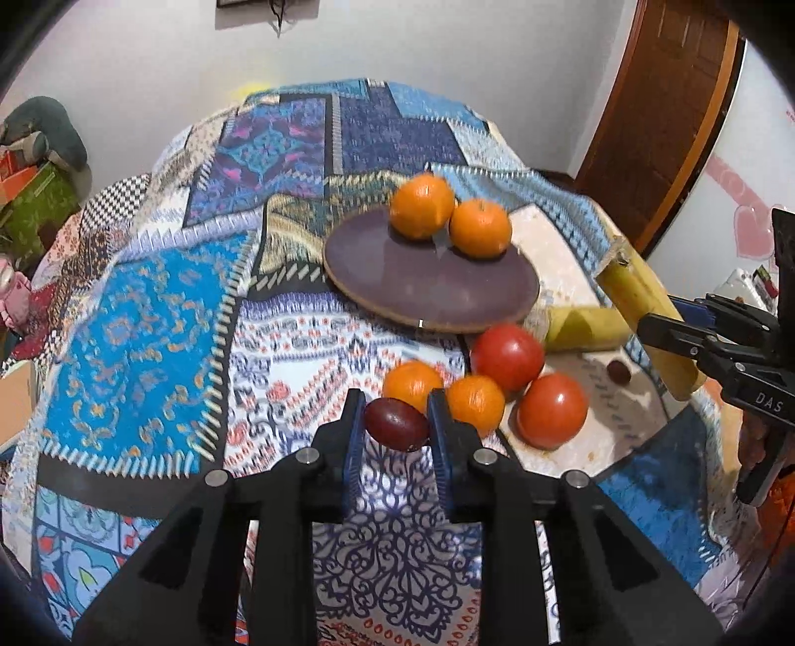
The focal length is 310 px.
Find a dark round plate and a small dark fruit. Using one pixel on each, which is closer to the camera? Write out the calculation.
Dark round plate: pixel (426, 285), depth ≈ 25.2 cm
Small dark fruit: pixel (396, 425), depth ≈ 10.9 cm
Compare the depths: 10.9 < 25.2
Closer: small dark fruit
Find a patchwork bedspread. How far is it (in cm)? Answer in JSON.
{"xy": [192, 342], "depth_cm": 19.1}
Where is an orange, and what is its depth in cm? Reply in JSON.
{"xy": [421, 207], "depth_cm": 26.7}
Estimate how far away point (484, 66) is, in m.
1.108
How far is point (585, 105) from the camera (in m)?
1.411
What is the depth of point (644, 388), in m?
0.202
